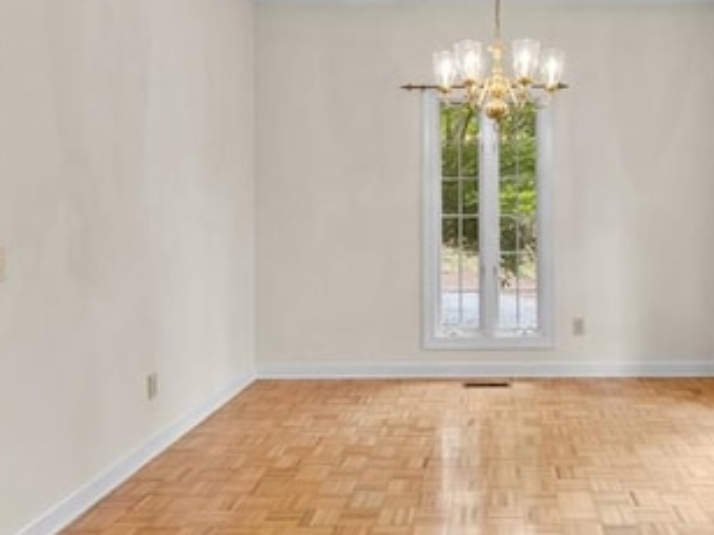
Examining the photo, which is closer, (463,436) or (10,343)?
(10,343)

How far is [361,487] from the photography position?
3817 millimetres

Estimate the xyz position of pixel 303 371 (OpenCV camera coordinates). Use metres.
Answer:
(-0.36, 0.73, 6.17)

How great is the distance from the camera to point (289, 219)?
20.1 feet

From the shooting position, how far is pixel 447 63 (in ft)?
12.2

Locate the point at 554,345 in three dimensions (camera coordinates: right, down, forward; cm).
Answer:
(144, 57, 594)

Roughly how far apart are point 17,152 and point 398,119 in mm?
3243

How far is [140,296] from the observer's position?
424cm

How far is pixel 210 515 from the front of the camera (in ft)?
11.8

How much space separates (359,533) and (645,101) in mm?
3853

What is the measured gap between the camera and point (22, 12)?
3158mm

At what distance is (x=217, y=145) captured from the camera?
210 inches

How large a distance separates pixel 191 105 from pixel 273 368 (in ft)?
6.99

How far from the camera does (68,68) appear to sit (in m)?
3.49

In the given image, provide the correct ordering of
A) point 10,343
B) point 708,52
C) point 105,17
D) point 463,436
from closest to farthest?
point 10,343
point 105,17
point 463,436
point 708,52

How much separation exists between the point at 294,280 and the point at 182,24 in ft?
6.94

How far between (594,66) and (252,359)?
10.6 ft

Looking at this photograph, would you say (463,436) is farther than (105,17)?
Yes

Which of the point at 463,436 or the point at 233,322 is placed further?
the point at 233,322

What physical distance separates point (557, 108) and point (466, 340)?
1.81 metres

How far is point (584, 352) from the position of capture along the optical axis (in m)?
5.92

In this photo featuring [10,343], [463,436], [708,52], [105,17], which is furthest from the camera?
[708,52]

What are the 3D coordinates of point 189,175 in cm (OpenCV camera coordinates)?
(-93, -53, 486)
